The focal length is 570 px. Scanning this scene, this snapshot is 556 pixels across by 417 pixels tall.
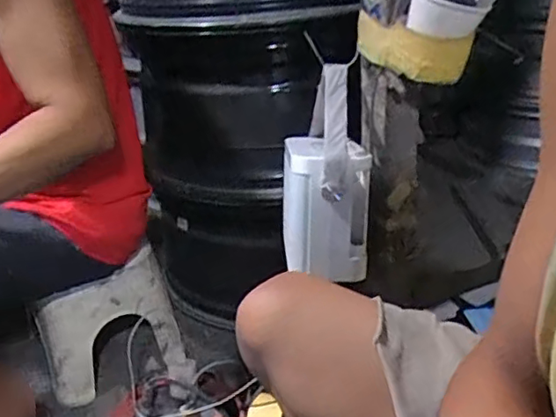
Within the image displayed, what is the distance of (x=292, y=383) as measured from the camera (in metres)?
0.489

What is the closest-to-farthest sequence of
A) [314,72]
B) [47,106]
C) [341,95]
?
[47,106], [341,95], [314,72]

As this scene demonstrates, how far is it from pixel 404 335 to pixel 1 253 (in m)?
0.509

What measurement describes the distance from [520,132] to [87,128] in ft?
3.245

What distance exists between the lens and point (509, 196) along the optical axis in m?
1.457

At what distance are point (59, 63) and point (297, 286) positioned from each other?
35.5 centimetres

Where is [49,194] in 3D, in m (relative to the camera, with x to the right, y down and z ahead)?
(-0.308, -0.018, 0.757)

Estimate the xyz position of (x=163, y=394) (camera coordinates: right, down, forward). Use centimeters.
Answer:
(-17.2, 28.0, 85.3)

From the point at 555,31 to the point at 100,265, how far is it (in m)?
0.725

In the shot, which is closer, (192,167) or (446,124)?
(192,167)

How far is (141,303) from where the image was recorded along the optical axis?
949 mm

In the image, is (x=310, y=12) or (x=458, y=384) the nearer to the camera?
(x=458, y=384)

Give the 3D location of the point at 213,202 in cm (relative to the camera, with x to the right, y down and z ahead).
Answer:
(-11.0, -1.0, 96.9)

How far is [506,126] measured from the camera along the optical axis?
133.1 cm

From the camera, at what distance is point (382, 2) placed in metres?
0.673

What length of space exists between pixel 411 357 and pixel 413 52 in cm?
33.0

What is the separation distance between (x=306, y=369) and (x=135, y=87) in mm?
1059

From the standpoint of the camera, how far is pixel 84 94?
61.5 cm

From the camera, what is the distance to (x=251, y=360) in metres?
0.505

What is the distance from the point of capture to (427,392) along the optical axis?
0.453 m

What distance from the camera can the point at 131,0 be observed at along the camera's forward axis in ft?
2.882

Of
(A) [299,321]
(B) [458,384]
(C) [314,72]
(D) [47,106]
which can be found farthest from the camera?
(C) [314,72]

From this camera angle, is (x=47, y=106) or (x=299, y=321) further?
(x=47, y=106)
